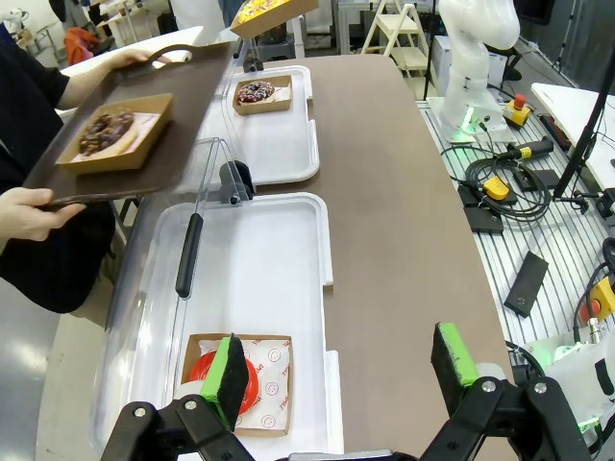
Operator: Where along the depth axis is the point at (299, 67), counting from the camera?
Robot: About 0.879m
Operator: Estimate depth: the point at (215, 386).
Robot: About 0.113m
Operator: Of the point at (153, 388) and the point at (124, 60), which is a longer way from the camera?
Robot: The point at (124, 60)
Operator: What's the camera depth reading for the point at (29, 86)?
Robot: About 0.453m
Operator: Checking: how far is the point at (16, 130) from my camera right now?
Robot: About 0.426m
